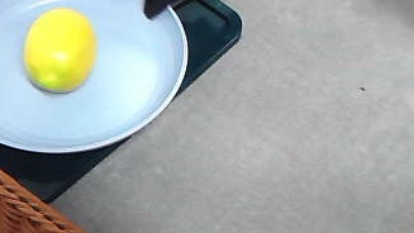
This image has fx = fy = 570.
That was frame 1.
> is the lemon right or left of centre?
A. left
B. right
A
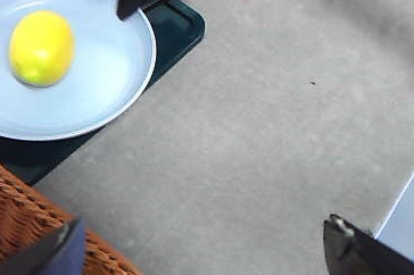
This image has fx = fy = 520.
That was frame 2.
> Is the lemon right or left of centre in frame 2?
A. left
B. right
A
